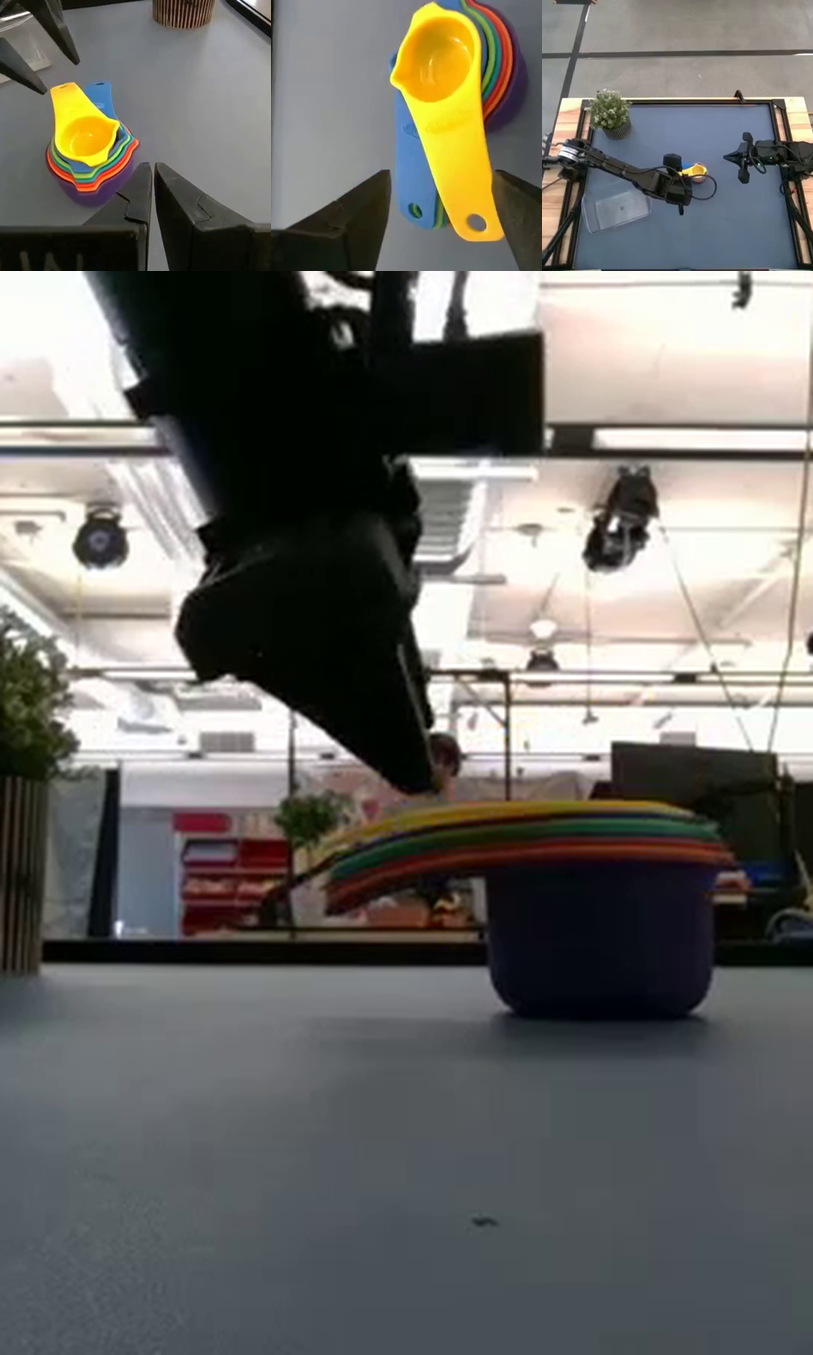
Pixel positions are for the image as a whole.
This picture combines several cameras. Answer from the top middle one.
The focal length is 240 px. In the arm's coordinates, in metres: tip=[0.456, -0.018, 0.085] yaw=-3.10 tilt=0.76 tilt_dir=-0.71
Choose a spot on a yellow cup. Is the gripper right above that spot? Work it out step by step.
Yellow cup: pixel (436, 55)
Spot straight below the gripper: (456, 180)
Gap right in the picture ≈ -0.010 m
Gap up in the picture ≈ 0.068 m
Picture right, in the arm's axes = (cos(yaw), sin(yaw)) = (cos(-3.10), sin(-3.10)) = (-0.999, -0.042)
Picture up, in the arm's axes = (-sin(yaw), cos(yaw)) = (0.042, -0.999)
Move = gap right × picture right + gap up × picture up = -0.010 × (-0.999, -0.042) + 0.068 × (0.042, -0.999) = (0.013, -0.068) m
Goal = tip + move = (0.456, -0.018) + (0.013, -0.068) = (0.469, -0.086) m
Length of the move = √(0.013² + (-0.068)²) = 0.069 m
Lined up (within 0.02 m)? 0.069 ≥ 0.02, so no
